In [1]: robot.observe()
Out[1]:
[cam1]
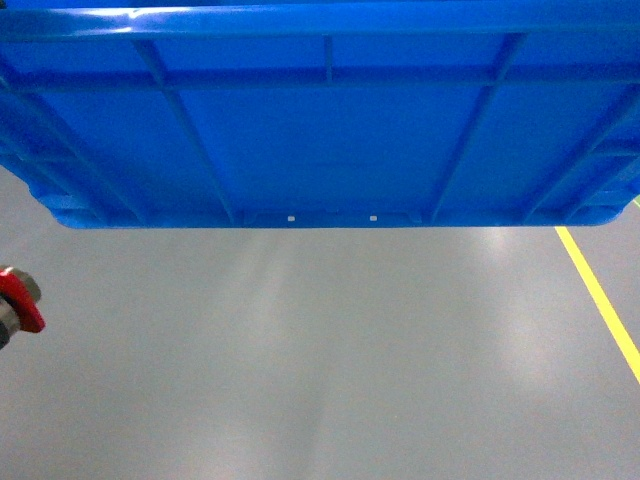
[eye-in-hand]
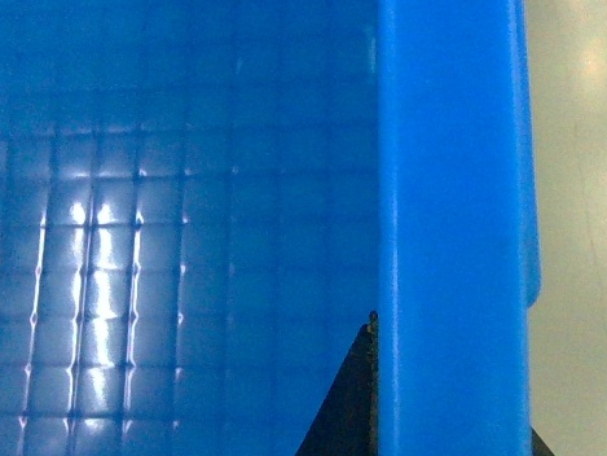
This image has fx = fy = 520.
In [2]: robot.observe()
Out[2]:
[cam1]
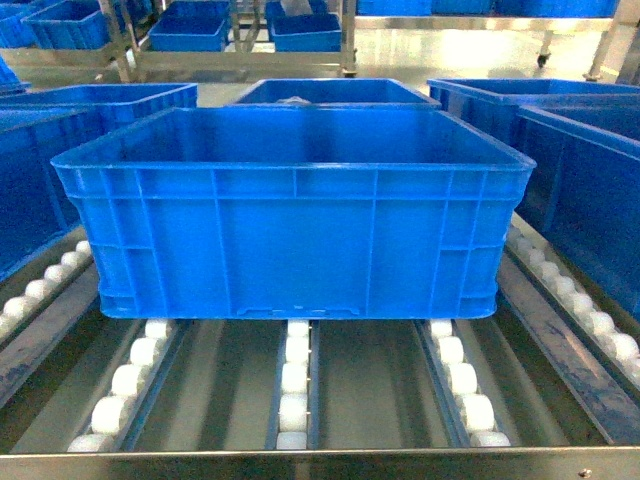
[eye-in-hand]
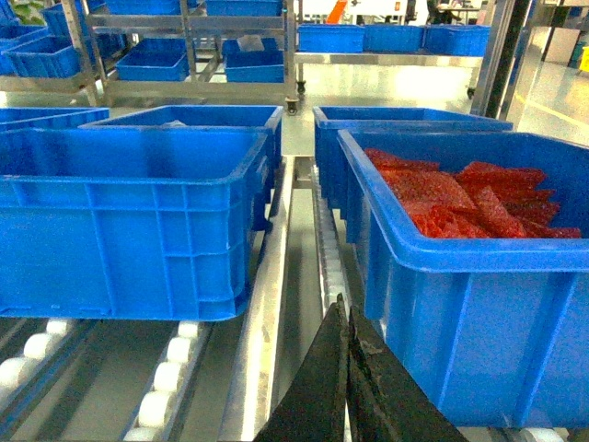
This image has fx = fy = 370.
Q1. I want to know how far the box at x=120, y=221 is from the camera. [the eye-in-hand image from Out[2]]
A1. around 36.4 centimeters

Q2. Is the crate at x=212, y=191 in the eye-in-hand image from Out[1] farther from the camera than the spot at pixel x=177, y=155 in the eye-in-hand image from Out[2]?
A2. no

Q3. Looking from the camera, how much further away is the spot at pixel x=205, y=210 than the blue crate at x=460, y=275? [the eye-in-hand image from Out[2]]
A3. around 12.1 centimeters

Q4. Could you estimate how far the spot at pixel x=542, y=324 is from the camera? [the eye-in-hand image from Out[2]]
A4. around 25.2 centimeters

